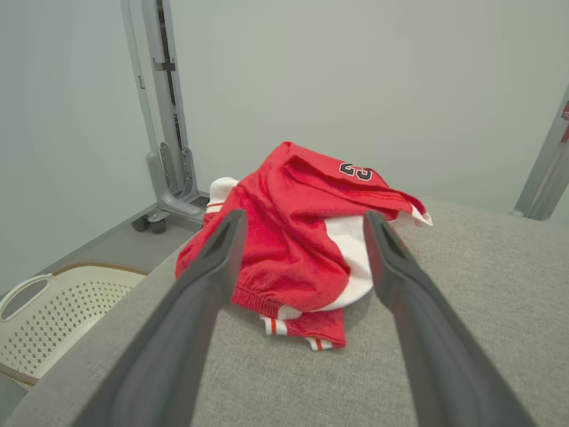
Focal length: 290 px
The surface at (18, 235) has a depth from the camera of 62.7 centimeters.
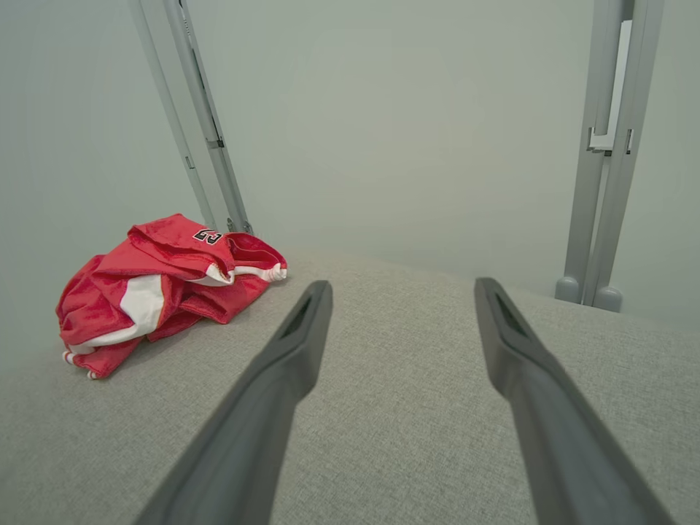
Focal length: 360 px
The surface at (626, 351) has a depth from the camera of 28.0 centimeters.
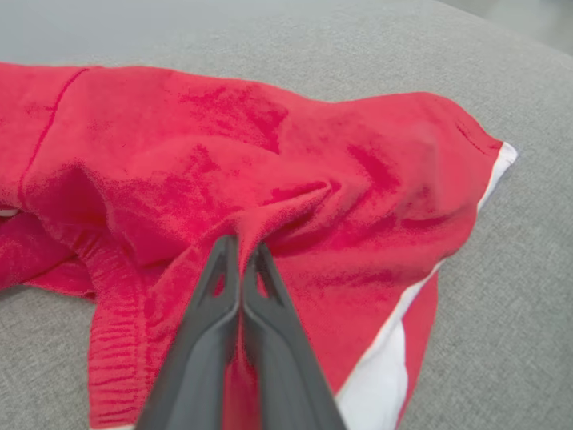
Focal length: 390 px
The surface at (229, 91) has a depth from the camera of 15.8 centimeters.
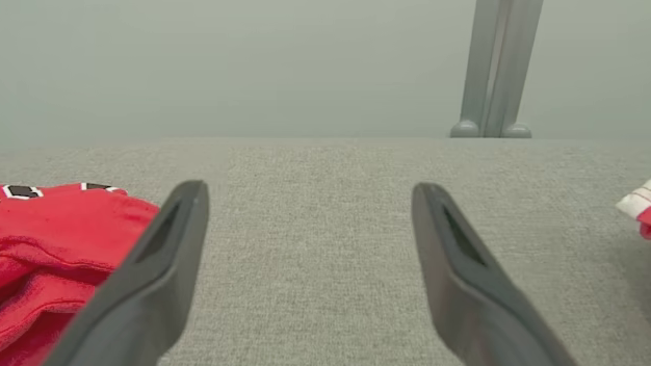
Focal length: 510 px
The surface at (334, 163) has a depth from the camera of 37.4 centimeters.
